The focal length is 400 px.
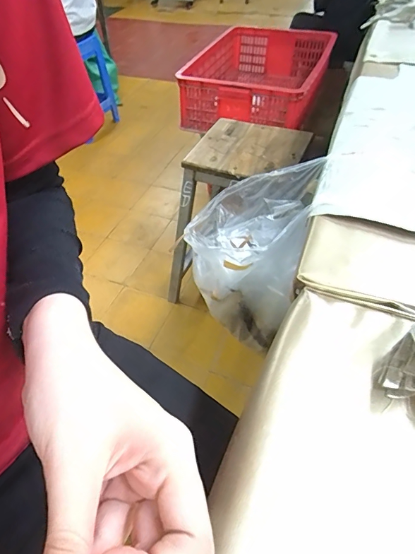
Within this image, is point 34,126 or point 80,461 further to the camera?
point 34,126

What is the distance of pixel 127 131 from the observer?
1974 mm

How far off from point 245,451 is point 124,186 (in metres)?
1.655

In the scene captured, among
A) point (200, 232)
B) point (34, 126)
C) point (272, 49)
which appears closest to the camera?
point (34, 126)

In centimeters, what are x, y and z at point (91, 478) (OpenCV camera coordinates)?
(-4.8, 8.3, 16.2)

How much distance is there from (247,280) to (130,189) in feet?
4.231

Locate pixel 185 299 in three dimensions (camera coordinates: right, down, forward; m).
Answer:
(-0.073, 0.070, 1.285)

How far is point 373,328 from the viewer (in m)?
0.366

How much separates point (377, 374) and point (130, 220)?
1.395 m

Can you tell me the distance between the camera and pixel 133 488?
17.4 centimetres

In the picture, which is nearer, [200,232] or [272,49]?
[200,232]

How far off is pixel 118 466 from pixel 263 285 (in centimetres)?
45.3

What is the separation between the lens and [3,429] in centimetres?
32.2

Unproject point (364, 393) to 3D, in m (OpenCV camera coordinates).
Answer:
(0.129, 0.096, 0.346)

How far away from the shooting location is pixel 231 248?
603mm

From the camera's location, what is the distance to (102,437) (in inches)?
6.76

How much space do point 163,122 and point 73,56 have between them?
5.834 feet

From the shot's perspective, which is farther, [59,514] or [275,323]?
[275,323]

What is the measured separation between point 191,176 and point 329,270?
639 mm

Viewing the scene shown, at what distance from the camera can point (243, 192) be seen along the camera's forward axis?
58.5 cm

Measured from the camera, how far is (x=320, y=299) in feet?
1.271

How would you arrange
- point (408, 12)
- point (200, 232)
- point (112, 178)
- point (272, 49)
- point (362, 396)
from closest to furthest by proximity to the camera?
point (362, 396)
point (200, 232)
point (408, 12)
point (272, 49)
point (112, 178)

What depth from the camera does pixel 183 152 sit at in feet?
5.804
